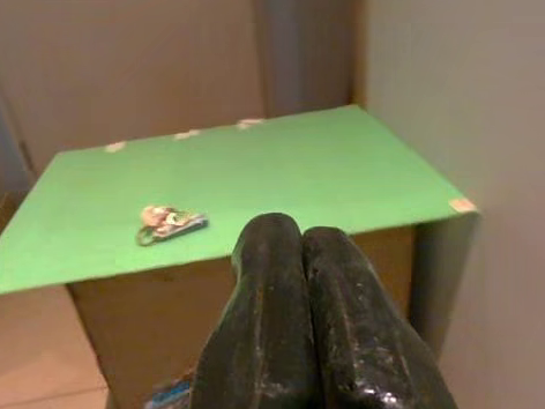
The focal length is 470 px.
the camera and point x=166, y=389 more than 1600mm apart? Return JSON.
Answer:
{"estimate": false}
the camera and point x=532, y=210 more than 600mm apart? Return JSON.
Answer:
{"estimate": false}
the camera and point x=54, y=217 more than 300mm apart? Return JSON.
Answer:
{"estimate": true}
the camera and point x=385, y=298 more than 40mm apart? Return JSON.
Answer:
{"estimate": true}
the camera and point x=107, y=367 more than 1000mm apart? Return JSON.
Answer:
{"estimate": false}
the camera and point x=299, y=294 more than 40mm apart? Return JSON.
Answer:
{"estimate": true}
